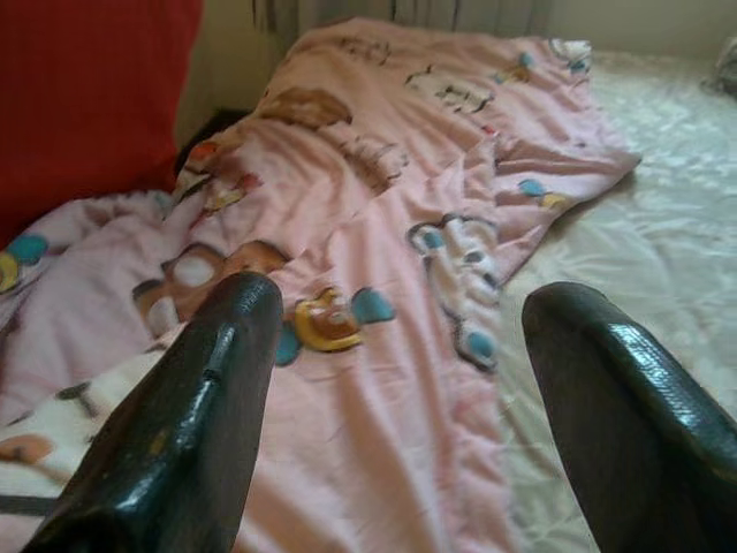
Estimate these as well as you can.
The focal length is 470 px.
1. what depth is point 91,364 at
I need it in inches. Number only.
14.1
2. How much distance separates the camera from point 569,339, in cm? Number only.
8.2
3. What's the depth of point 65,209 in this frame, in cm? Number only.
51.3
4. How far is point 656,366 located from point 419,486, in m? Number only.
0.310
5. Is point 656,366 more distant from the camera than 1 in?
yep
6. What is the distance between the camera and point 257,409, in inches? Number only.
3.5
